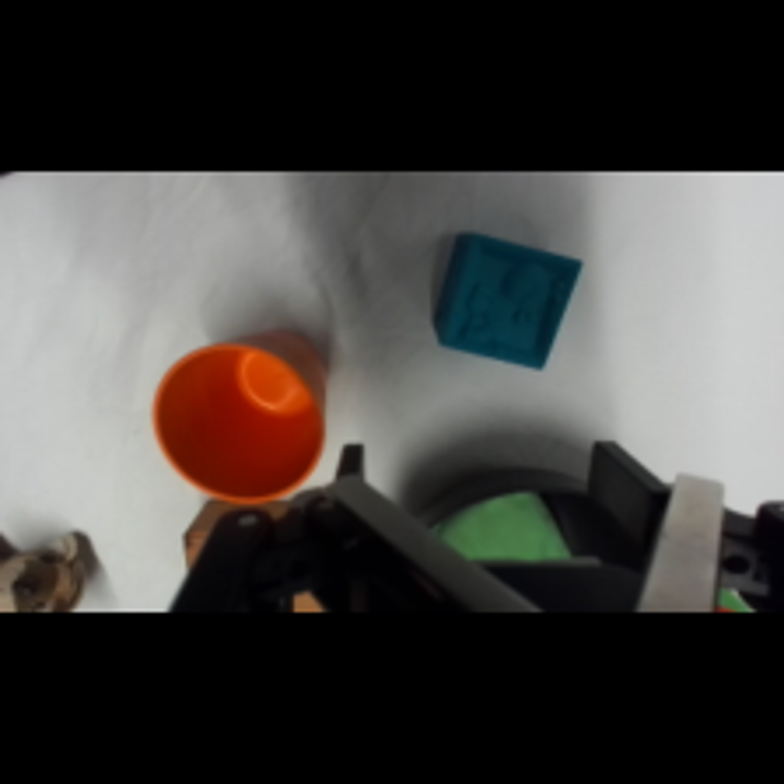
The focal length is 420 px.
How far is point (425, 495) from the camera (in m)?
0.297
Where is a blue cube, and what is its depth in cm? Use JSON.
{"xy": [498, 299], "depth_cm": 20.4}
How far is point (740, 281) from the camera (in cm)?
24.8
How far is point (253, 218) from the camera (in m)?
0.238
